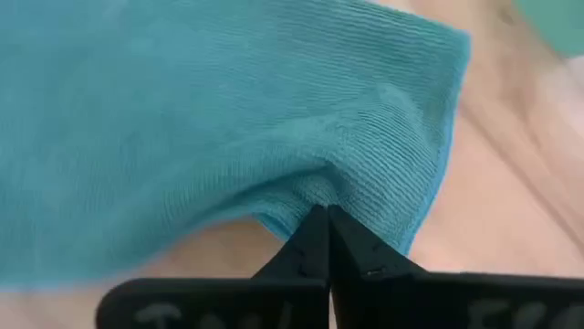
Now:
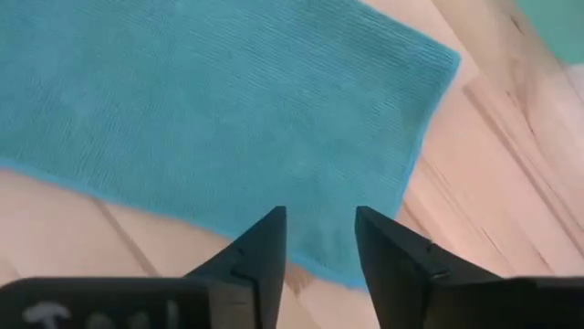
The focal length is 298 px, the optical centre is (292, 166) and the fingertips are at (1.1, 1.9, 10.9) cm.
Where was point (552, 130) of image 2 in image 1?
[555, 134]
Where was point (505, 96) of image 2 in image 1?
[498, 103]
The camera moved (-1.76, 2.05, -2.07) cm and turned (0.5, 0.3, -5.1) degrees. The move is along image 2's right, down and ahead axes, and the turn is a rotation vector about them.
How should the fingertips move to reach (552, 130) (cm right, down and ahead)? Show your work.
Match in image 1: (555, 134)
Lens distortion: small
Corrected for the turn = (555, 134) rotated by (-0.5, -0.3, 5.1) degrees = (554, 160)
Parallax in y = 160 - 130 = 30 px
Pixels from centre = 160 - 166 = -6 px
Depth = (focal length * move down - pixels from centre * move ahead) / parallax = (298 * 2.05 - (-6) * (-2.07)) / 30 = (610.9 - 12.42) / 30 = 598.48 / 30 = 19.9 cm
Right of the camera ≈ 17.6 cm
Down from the camera ≈ -2.4 cm
From the fingertips = (right, down, depth) - fingertips = (17.6, -2.4, 19.9) - (1.1, 1.9, 10.9) = (16.5, -4.3, 9.0) cm
Between the fingers? no
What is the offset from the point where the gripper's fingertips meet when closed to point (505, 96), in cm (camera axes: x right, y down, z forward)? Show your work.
Match in image 1: (498, 103)
Lens distortion: small
Corrected for the turn = (498, 103) rotated by (-0.5, -0.3, 5.1) degrees = (500, 124)
Parallax in y = 124 - 96 = 28 px
Pixels from centre = 124 - 166 = -42 px
Depth = (focal length * move down - pixels from centre * move ahead) / parallax = (298 * 2.05 - (-42) * (-2.07)) / 28 = (610.9 - 86.94) / 28 = 523.96 / 28 = 18.7 cm
Right of the camera = (x - centre x) * depth / focal length = (505 - 292) * 18.7 / 298 = 13.4 cm
Down from the camera = (y - centre y) * depth / focal length = (96 - 166) * 18.7 / 298 = -4.4 cm
From the fingertips = (right, down, depth) - fingertips = (13.4, -4.4, 18.7) - (1.1, 1.9, 10.9) = (12.3, -6.3, 7.8) cm
Between the fingers? no
